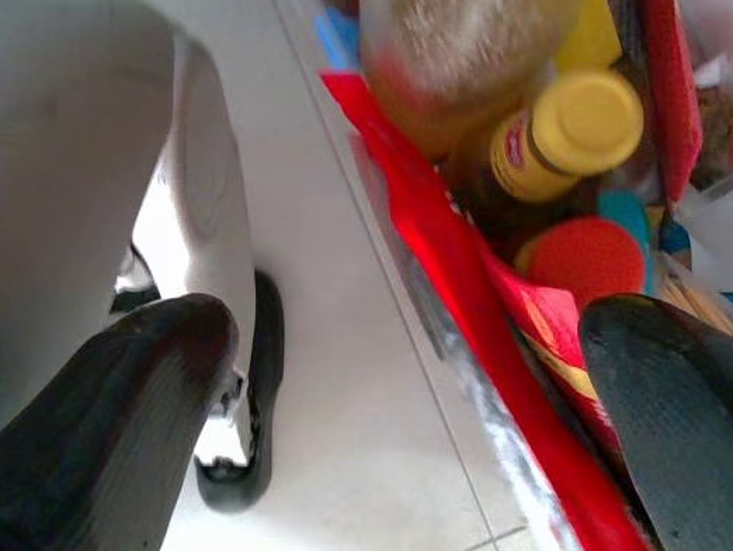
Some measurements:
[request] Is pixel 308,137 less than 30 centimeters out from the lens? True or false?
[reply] False.
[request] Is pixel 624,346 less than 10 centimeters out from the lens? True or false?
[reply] True.
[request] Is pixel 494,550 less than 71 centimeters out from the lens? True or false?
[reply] True.
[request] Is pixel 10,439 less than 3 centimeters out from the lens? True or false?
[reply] False.
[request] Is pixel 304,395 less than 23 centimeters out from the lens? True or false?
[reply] False.
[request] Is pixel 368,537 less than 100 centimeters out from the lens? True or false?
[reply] True.
